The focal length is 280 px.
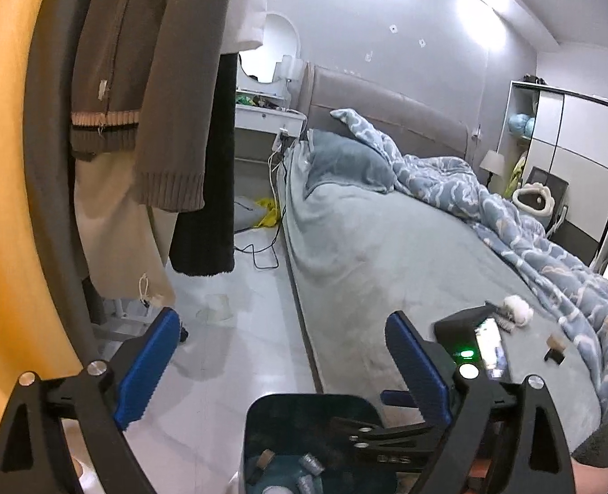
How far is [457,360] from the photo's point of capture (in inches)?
5.36

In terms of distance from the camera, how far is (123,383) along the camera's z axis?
6.2cm

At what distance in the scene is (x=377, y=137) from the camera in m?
1.430

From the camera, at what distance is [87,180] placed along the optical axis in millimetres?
341

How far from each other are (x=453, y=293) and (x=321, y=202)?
1.987 feet

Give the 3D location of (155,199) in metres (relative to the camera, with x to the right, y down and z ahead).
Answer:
(-0.178, -0.057, 0.295)

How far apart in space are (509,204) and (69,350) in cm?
158.3

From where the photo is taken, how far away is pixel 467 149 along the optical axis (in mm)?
2044

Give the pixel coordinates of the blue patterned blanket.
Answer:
[520,217]

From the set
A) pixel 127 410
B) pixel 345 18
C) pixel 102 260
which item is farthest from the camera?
pixel 345 18

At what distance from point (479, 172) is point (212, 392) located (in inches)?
109.81

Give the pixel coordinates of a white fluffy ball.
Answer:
(518, 309)

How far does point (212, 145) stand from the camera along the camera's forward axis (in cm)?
50.0

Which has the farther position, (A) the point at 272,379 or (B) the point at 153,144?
(A) the point at 272,379

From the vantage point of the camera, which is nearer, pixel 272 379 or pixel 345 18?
pixel 272 379

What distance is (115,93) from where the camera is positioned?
25.2cm

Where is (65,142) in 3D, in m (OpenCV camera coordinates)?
(-0.367, -0.160, 0.286)

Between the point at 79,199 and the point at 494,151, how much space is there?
314.3 centimetres

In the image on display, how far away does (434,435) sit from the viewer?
13.8 cm
